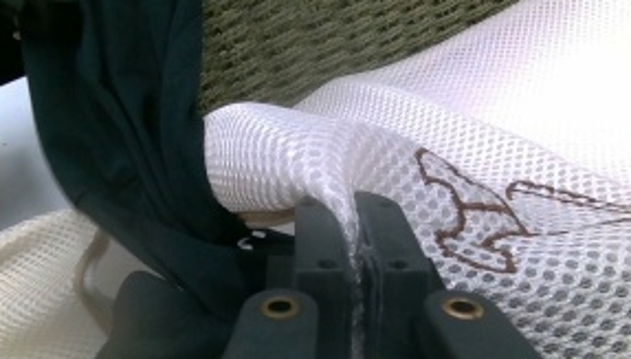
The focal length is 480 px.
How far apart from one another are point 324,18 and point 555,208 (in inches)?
6.67

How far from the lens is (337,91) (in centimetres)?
30.8

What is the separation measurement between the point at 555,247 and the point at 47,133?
0.679ft

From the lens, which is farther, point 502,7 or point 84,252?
point 502,7

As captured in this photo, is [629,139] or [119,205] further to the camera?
[629,139]

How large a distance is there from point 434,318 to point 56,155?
0.195 meters

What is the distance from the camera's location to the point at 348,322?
0.080 meters

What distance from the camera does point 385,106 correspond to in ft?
0.912

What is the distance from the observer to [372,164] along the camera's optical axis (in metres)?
0.159

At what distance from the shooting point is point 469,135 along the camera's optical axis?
250 mm

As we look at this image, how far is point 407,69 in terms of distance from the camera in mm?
322

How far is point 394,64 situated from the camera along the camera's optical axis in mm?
326

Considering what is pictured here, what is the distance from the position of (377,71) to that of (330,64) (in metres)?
0.034

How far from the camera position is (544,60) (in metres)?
0.302

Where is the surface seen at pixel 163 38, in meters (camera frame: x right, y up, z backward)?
(-0.065, 0.060, -0.206)

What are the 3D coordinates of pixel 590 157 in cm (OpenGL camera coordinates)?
(13.7, 1.1, -24.3)

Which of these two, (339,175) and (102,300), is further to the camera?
(102,300)
